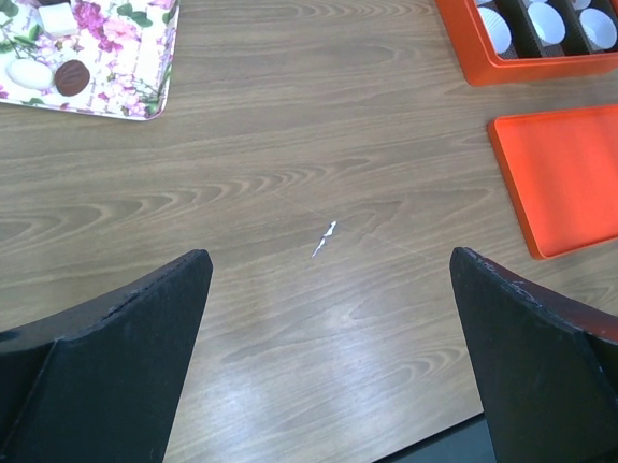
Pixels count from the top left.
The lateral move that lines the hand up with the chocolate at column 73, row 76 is 25.0 cm to the left.
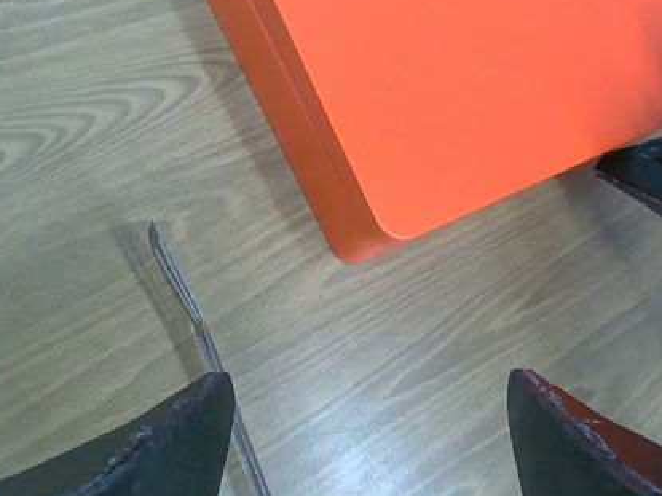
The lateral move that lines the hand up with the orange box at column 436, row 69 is 3.4 cm to the right.
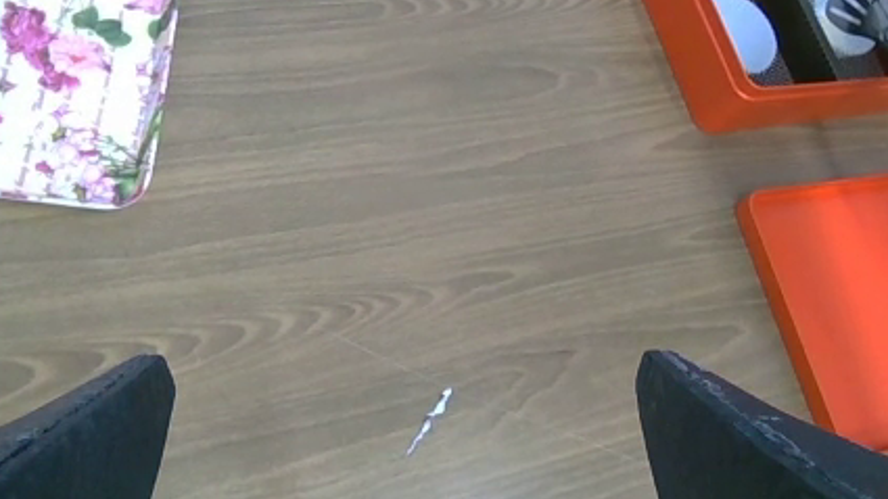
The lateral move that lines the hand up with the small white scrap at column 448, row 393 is 2.5 cm to the right.
